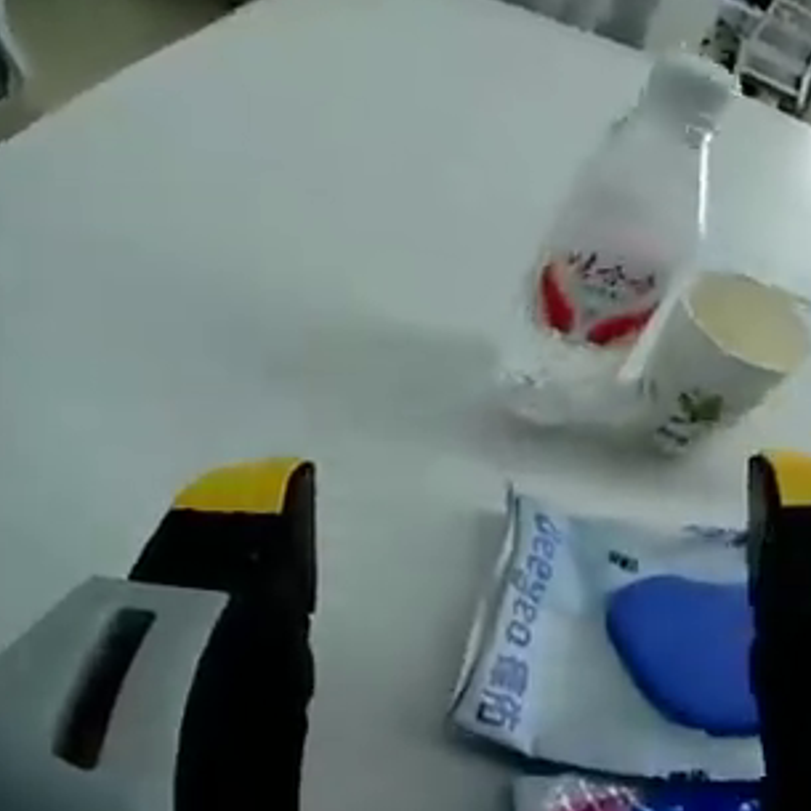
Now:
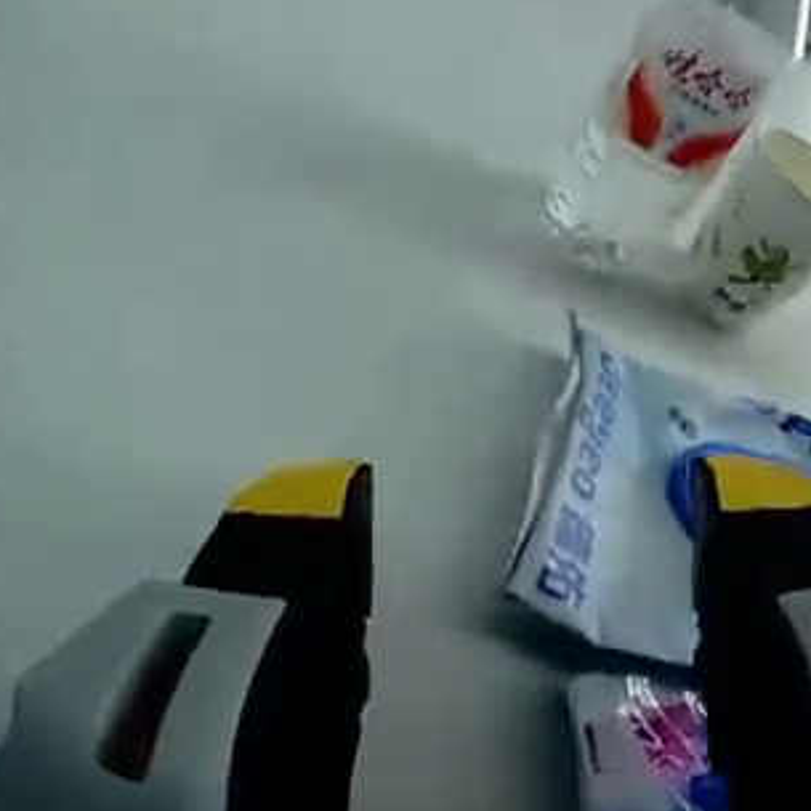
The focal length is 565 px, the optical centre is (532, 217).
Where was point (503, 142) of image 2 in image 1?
[455, 302]
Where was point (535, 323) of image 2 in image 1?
[480, 488]
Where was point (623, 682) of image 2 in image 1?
[556, 781]
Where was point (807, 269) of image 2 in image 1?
[742, 406]
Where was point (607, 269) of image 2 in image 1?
[557, 420]
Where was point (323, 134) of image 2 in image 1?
[287, 324]
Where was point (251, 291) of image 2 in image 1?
hidden
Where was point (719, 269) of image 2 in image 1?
[660, 411]
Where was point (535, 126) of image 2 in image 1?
[487, 277]
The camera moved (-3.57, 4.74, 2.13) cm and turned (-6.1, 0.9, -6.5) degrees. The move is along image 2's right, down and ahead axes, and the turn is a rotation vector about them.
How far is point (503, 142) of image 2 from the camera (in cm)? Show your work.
Same point in image 1: (455, 302)
Lens distortion: small
Without the rotation = (455, 302) rotated by (6.1, -0.9, 6.5) degrees = (441, 232)
Parallax in y = 232 - 142 = 90 px
Pixels from centre = 232 - 217 = 15 px
Depth = (focal length × move down - pixels from centre × move ahead) / parallax = (565 × 4.74 - 15 × 2.13) / 90 = (2678.1 - 31.95) / 90 = 2646.15 / 90 = 29.4 cm
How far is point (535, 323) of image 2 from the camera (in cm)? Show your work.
Same point in image 1: (480, 488)
Lens distortion: too large to triangulate
Depth by eye ≈ 20.9 cm
